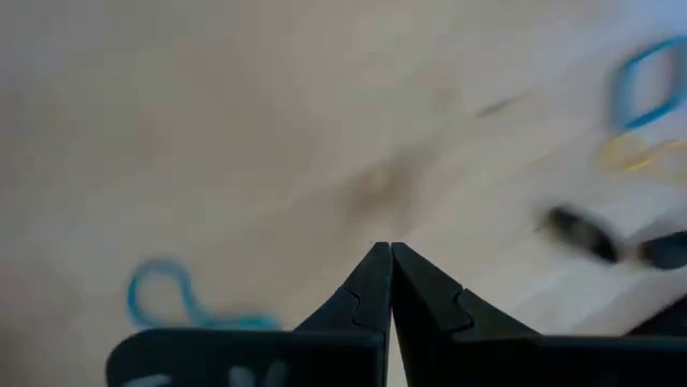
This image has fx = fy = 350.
<question>Give the depth of the point at (596,248) relative to the camera.
Options: 112 millimetres | 227 millimetres</question>
<answer>227 millimetres</answer>
<question>Would the point at (141,312) be more than 90 millimetres from the camera in this shot?
Options: No | Yes</question>
<answer>Yes</answer>
<question>Where along the depth axis is the point at (69,167), counting from the camera?
Options: 225 millimetres | 143 millimetres</question>
<answer>143 millimetres</answer>
<question>Camera distance of the point at (584,98)?
Options: 106 millimetres | 214 millimetres | 52 millimetres</question>
<answer>214 millimetres</answer>
<question>distance the point at (69,167) and the point at (552,281)
Options: 518 millimetres | 933 millimetres | 1681 millimetres | 288 millimetres</question>
<answer>288 millimetres</answer>
<question>How far from the point at (141,312) is the point at (584,98)?
Options: 276 millimetres | 193 millimetres | 396 millimetres</question>
<answer>276 millimetres</answer>
